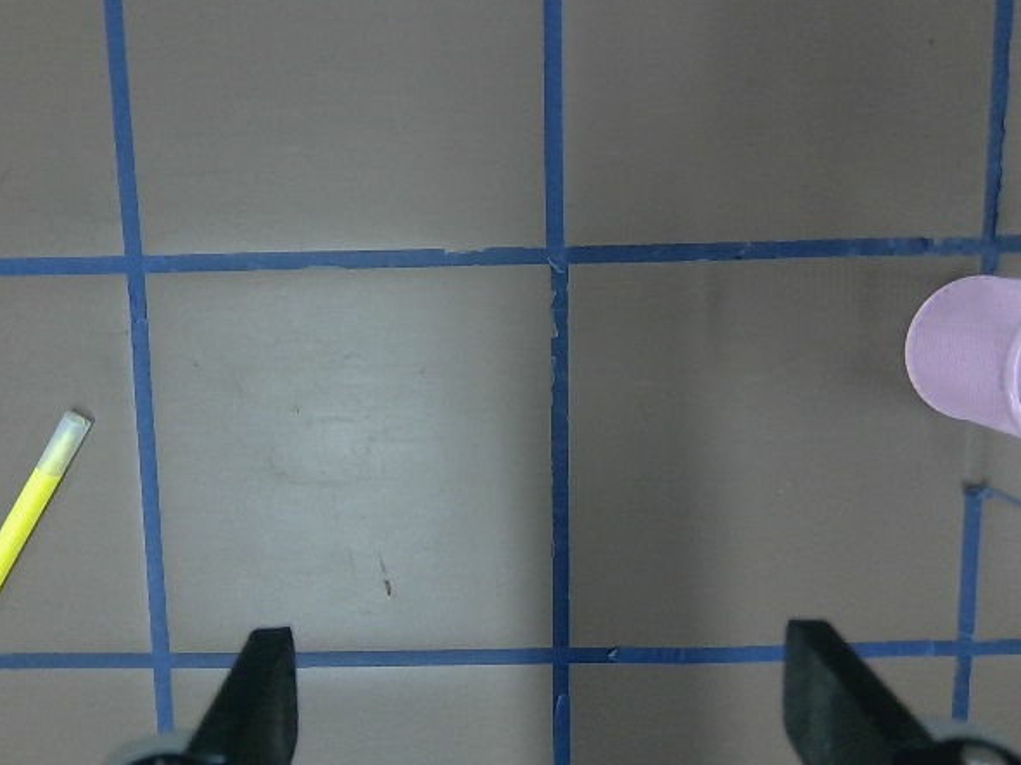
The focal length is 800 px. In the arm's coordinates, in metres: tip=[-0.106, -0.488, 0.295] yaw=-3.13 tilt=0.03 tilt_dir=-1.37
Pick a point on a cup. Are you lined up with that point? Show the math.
Cup: at (968, 351)
Spot straight below the gripper: (501, 410)
Offset right in the picture ≈ 0.226 m
Offset up in the picture ≈ 0.034 m
Picture right, in the arm's axes = (cos(yaw), sin(yaw)) = (cos(-3.13), sin(-3.13)) = (-1.000, -0.012)
Picture up, in the arm's axes = (-sin(yaw), cos(yaw)) = (0.012, -1.000)
Move = offset right · picture right + offset up · picture up = 0.226 · (-1.000, -0.012) + 0.034 · (0.012, -1.000) = (-0.226, -0.037) m
New position = tip + move = (-0.106, -0.488) + (-0.226, -0.037) = (-0.332, -0.525) m
Distance to move = √((-0.226)² + (-0.037)²) = 0.229 m
Lined up (within 0.02 m)? 0.229 ≥ 0.02, so no
